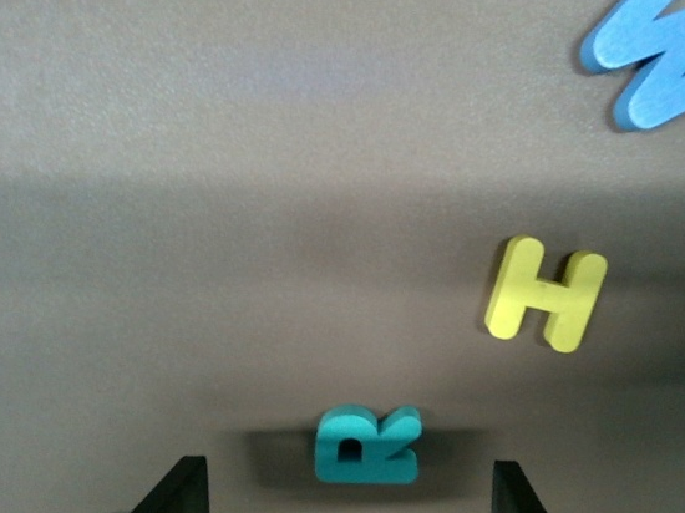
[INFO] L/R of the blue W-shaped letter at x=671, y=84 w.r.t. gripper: Right.
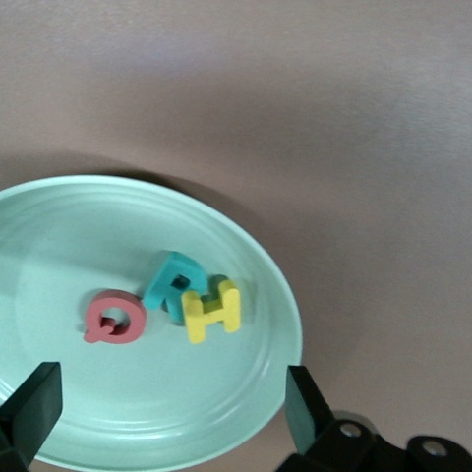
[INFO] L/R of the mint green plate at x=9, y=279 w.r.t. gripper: Left.
